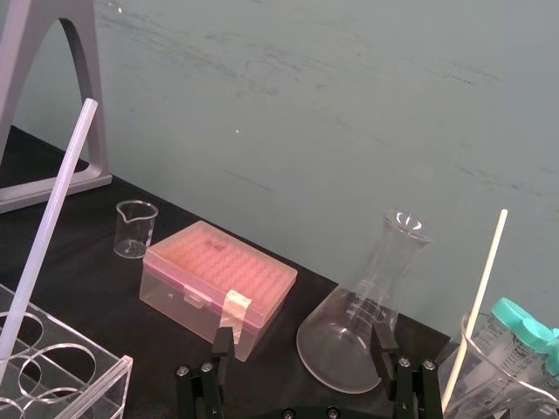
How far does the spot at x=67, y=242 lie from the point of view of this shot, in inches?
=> roughly 13.6 inches
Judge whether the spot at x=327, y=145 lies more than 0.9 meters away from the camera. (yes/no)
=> no
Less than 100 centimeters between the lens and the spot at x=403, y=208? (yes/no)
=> yes
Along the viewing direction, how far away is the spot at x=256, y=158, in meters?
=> roughly 0.702 meters
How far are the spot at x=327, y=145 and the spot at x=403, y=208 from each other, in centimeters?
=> roughly 18.3 centimeters
